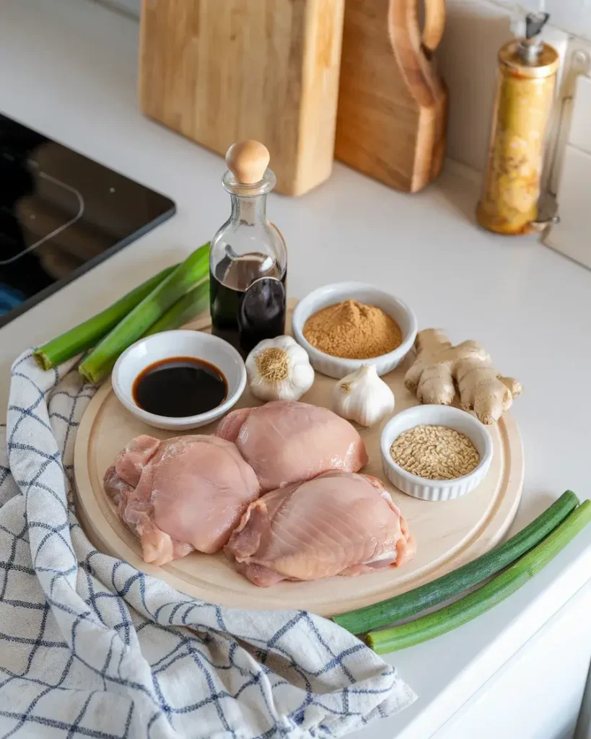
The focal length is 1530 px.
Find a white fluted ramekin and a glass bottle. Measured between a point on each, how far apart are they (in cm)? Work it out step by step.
White fluted ramekin: at (363, 297), depth ≈ 128.2 cm
Glass bottle: at (248, 255), depth ≈ 122.1 cm
Gap across the image ≈ 9.9 cm
Depth gap = 128.2 − 122.1 = 6.1 cm
Straight-line distance = √(gap across the image² + depth gap²) = √(9.9² + 6.1²) = 11.6 cm
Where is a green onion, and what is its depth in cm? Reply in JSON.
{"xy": [461, 574], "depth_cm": 108.8}
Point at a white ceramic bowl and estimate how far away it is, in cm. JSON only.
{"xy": [179, 349], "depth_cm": 124.4}
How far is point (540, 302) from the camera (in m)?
1.34
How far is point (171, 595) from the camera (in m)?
1.08
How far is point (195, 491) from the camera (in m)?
1.10
